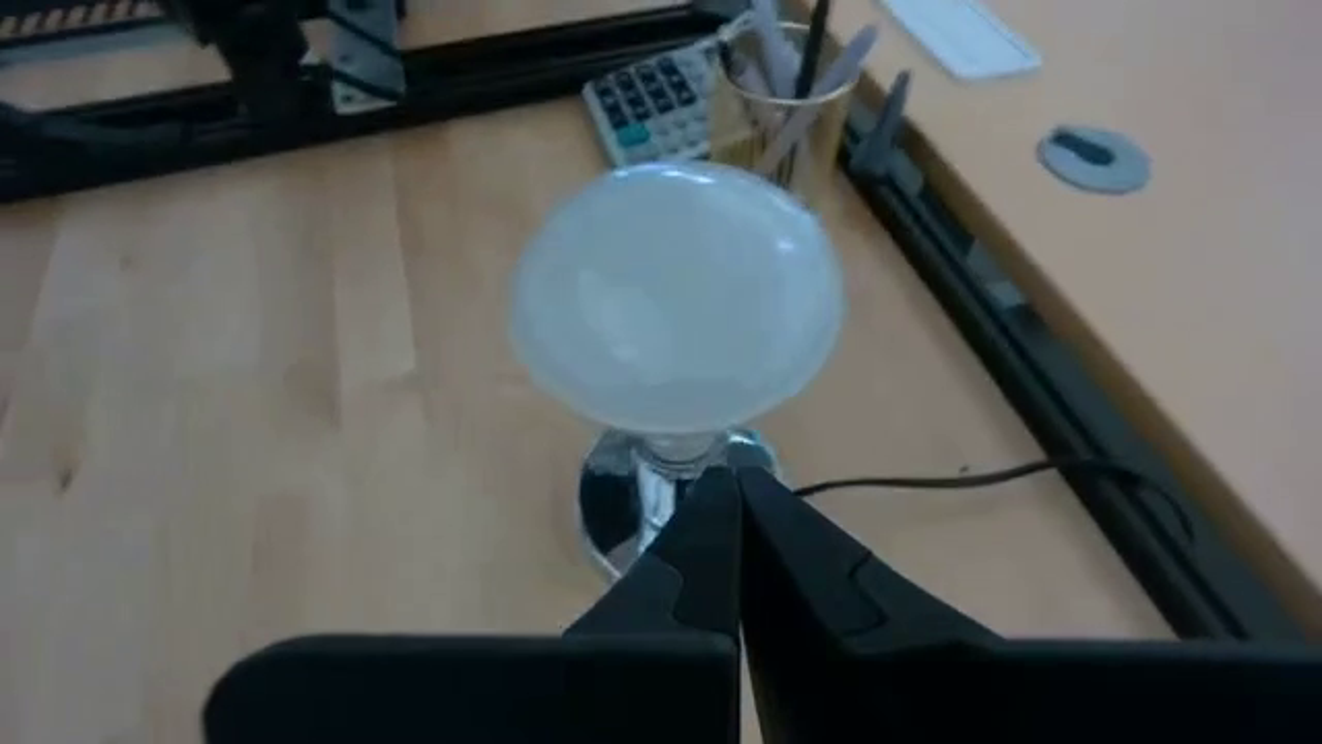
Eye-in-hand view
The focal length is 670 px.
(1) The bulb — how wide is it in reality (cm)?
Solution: 9.4
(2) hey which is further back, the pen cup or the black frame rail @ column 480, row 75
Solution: black frame rail
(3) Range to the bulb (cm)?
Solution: 18.6
